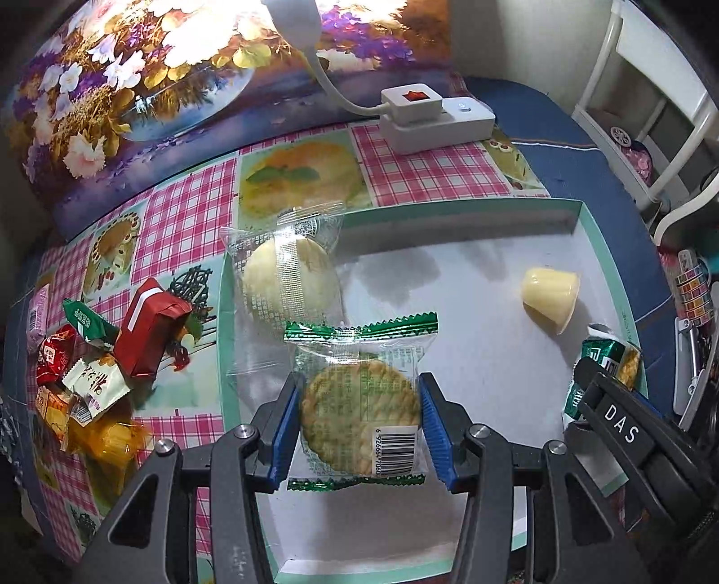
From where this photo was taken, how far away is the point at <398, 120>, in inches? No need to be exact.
Approx. 8 inches.
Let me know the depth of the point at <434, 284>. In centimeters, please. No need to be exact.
Approx. 18 centimeters.
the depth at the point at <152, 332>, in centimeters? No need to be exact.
Approx. 17 centimeters.
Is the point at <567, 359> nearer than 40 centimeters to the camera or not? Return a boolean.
True
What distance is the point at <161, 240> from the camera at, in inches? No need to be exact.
Approx. 9 inches.
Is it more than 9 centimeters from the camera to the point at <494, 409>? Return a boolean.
True
